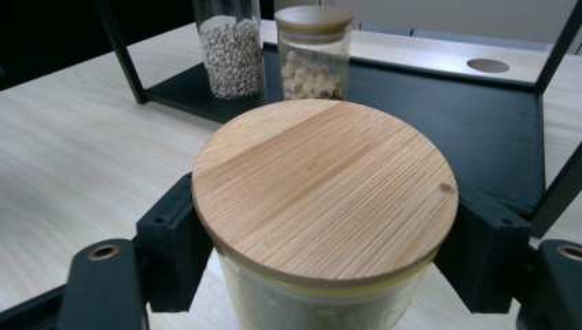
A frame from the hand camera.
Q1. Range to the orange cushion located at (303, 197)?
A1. Not in the image.

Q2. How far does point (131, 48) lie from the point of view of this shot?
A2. 57.3 centimeters.

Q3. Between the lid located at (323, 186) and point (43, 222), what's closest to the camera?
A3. The lid located at (323, 186).

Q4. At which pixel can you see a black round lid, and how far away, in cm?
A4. Black round lid not found.

